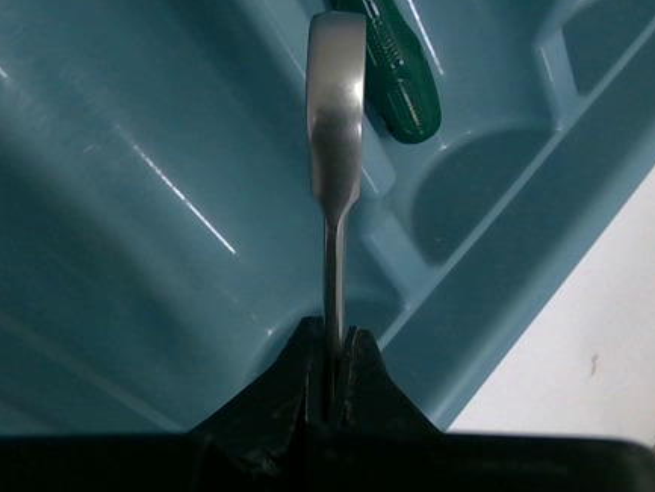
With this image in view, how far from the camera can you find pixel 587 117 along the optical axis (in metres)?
0.294

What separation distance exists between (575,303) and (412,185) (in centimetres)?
24.3

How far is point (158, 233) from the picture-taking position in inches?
9.29

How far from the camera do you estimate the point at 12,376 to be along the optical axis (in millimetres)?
164

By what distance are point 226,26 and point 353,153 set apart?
98mm

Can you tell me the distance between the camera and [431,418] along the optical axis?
0.796 feet

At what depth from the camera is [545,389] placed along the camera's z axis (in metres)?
0.494

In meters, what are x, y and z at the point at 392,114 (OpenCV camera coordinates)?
(0.029, -0.058, 0.263)

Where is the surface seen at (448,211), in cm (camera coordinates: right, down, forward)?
(6.0, -1.7, 29.4)

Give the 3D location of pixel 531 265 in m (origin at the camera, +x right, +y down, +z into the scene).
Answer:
(0.091, 0.009, 0.260)

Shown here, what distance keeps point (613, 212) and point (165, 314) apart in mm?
208

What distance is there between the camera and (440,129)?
0.310 metres

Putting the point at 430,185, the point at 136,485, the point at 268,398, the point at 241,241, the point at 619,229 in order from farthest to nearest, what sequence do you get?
the point at 619,229 → the point at 430,185 → the point at 241,241 → the point at 268,398 → the point at 136,485

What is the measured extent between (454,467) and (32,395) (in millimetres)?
160

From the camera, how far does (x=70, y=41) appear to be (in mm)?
198

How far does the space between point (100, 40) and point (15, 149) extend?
4.5cm

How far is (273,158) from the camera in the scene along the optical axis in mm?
234

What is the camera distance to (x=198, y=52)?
20.5 cm

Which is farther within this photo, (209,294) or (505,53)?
(505,53)

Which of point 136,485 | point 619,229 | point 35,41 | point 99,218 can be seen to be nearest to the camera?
point 136,485

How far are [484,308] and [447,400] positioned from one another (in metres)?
0.044

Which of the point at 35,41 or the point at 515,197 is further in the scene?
the point at 515,197

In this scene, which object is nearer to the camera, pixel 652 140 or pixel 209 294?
pixel 209 294
